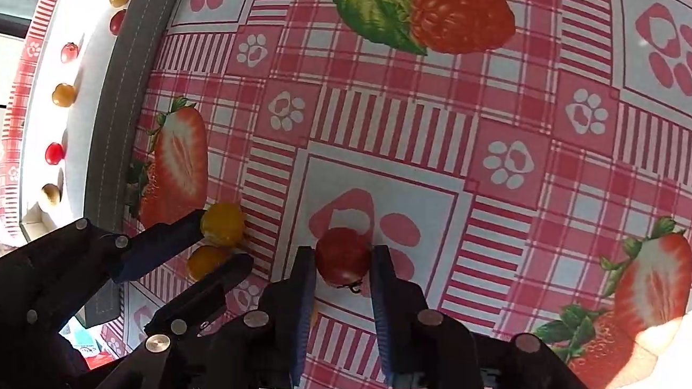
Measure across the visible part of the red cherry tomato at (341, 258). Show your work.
Real span: about 2.3 cm
Endpoints: (334, 287), (350, 228)
Span in the image = sqrt((350 - 334)^2 + (287 - 228)^2) = 61 px
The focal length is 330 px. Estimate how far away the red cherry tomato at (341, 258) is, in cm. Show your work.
Depth = focal length * real span / span in the image = 330 * 2.3 / 61 = 12.4 cm
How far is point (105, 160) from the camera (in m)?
0.166
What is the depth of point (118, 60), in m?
0.155
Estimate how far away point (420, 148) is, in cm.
12.3
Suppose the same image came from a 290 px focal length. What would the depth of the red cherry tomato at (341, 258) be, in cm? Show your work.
Depth = focal length * real span / span in the image = 290 * 2.3 / 61 = 10.9 cm
